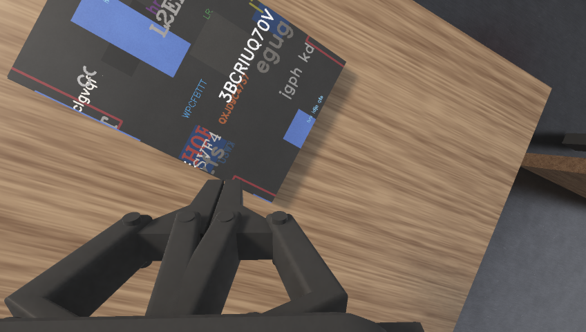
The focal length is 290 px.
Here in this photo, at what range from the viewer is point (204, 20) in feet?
0.632

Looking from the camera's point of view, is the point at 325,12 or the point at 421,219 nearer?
the point at 325,12

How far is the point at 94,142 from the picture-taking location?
7.67 inches

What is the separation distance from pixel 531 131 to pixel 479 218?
10.3cm

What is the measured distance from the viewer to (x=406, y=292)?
0.280 metres

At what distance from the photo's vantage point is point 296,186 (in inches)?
9.30

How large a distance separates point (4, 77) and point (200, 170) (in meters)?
0.128

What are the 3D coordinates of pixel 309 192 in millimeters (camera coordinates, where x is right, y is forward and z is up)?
(14, 240, -22)

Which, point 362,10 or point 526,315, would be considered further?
point 526,315

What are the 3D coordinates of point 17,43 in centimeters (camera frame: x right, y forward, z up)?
(-16.8, 17.7, 7.5)

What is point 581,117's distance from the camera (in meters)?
1.188

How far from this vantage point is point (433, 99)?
259mm

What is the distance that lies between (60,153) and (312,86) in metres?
0.177

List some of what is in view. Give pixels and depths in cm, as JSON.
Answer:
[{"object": "book", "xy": [186, 79], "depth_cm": 19.5}]

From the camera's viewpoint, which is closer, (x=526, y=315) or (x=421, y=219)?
(x=421, y=219)

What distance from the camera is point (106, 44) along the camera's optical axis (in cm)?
18.0

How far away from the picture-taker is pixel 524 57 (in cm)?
107.0

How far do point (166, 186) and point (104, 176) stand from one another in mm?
40
